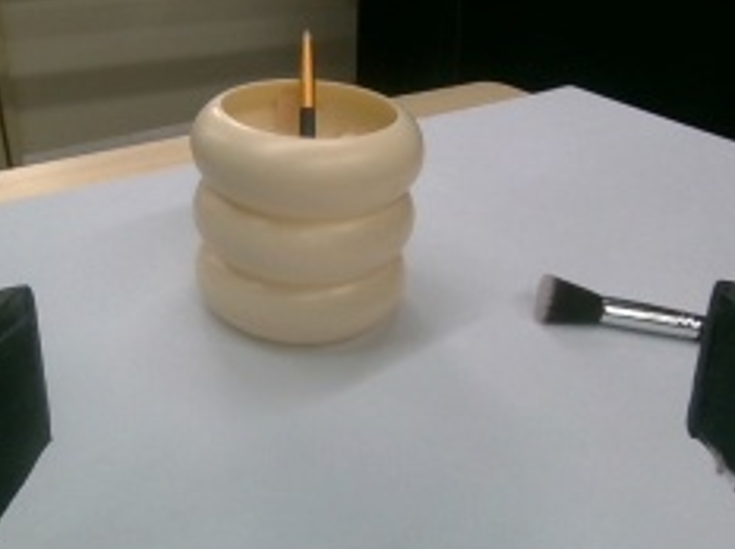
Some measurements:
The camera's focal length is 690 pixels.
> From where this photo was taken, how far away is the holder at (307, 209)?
27.2 cm.
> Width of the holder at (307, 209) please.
9.6 cm.
